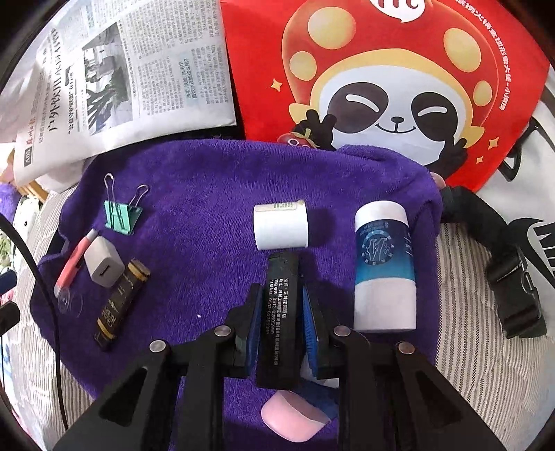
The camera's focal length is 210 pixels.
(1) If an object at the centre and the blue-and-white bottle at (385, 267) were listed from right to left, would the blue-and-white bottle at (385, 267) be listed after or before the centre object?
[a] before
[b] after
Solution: a
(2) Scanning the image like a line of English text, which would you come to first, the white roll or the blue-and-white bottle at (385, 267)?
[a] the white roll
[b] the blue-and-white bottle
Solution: a
